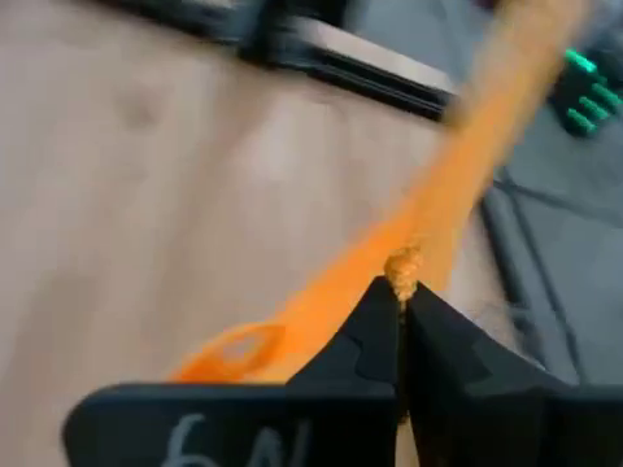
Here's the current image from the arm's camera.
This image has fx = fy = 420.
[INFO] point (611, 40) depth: 305.9 cm
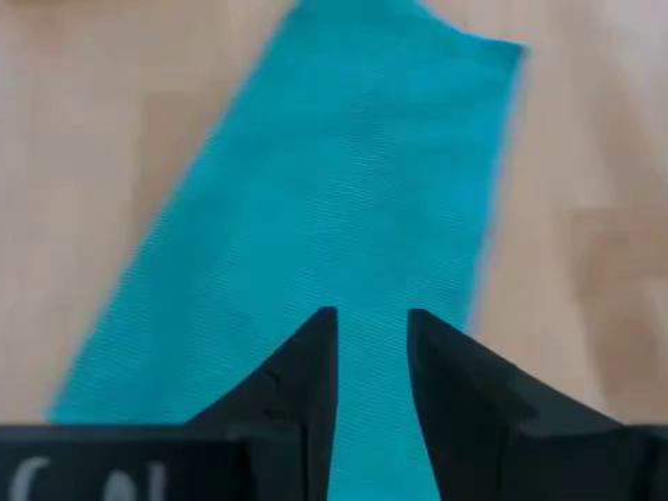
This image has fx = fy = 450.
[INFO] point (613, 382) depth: 24.0 cm
